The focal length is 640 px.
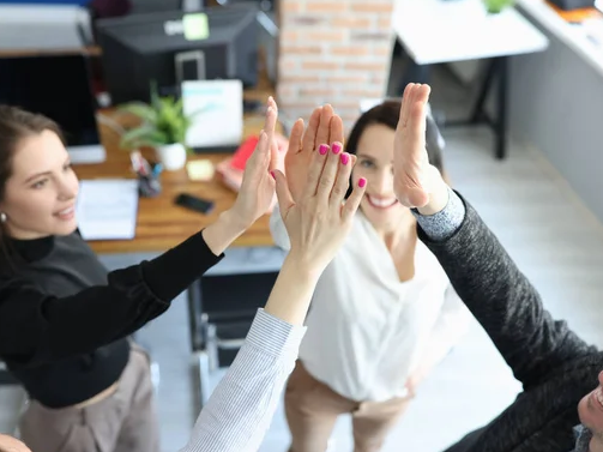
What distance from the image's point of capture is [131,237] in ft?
7.10

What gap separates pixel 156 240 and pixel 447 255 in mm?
1281

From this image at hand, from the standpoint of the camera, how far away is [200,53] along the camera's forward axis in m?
2.55

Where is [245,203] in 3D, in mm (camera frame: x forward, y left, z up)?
(1161, 103, 41)

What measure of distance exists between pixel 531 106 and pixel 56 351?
342 centimetres

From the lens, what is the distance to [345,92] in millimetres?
2966

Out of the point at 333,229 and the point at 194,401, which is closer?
the point at 333,229

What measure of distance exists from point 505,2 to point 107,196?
2471mm

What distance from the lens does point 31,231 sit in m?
1.52

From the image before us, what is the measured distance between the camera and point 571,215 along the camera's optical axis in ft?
11.5

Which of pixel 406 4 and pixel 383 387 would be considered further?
pixel 406 4

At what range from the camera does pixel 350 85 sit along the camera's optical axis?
9.67 ft

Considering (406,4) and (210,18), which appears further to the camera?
(406,4)

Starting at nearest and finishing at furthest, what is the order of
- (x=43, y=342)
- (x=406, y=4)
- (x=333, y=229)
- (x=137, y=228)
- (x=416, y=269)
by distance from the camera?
(x=333, y=229)
(x=43, y=342)
(x=416, y=269)
(x=137, y=228)
(x=406, y=4)

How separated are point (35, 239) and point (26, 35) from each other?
2237mm

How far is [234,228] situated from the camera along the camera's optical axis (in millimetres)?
1172

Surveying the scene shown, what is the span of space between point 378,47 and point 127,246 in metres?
1.46

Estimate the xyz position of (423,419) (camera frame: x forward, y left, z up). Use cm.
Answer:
(254, -49, -77)

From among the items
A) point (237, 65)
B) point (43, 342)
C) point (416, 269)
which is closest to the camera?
point (43, 342)

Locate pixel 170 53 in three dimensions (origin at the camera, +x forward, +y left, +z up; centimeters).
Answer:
(252, 52, 68)

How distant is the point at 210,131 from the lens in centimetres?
252

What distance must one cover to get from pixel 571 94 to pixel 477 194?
743mm

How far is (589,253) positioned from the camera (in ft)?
10.8
